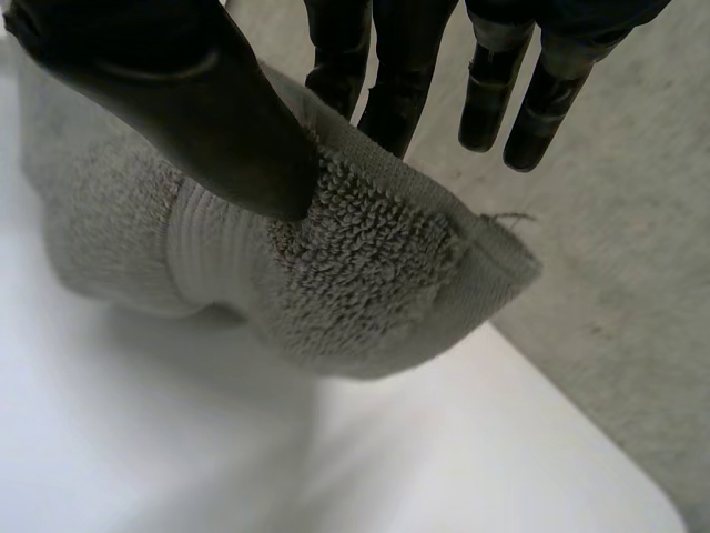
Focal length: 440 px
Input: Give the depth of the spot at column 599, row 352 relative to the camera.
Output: 63.3 centimetres.
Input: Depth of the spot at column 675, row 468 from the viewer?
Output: 59.5 centimetres.
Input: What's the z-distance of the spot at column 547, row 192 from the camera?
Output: 65.0 centimetres.
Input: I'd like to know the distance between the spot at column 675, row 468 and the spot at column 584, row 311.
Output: 23.8 centimetres.
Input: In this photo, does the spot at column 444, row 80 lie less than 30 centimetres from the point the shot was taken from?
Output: No.
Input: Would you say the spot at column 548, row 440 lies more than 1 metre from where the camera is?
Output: No.
